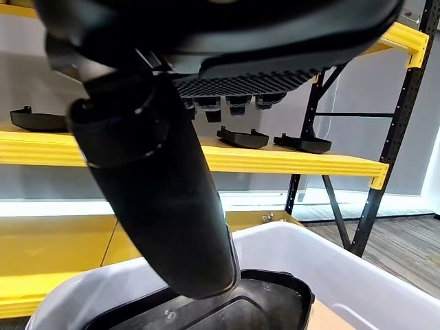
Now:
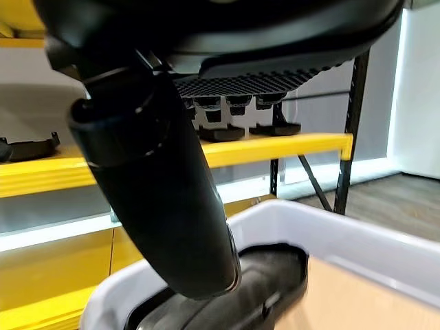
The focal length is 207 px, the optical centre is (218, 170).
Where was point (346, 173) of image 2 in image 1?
[374, 205]
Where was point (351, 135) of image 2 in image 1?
[387, 163]
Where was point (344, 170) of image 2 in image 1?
[372, 201]
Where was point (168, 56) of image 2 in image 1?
on the gripper
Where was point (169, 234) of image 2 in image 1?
on the gripper
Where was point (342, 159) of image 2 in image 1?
[371, 188]
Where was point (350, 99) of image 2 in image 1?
[392, 122]
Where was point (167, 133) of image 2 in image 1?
on the gripper
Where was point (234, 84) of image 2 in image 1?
on the gripper
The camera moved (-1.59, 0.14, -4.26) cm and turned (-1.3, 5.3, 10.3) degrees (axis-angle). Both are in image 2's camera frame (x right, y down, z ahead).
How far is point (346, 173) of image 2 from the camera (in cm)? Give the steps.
Match in image 1: (374, 205)
Lens distortion: small
Corrected for the turn = (374, 205) rotated by (1.3, -5.3, -10.3) degrees = (349, 173)
Shift in x = 349 - 346 = 3 px, too small to triangulate
Depth by eye ≈ 77.9 cm
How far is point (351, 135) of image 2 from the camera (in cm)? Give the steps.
Match in image 1: (387, 163)
Lens distortion: small
Corrected for the turn = (387, 163) rotated by (1.3, -5.3, -10.3) degrees = (354, 132)
Shift in x = 354 - 351 = 3 px, too small to triangulate
Depth by eye ≈ 74.4 cm
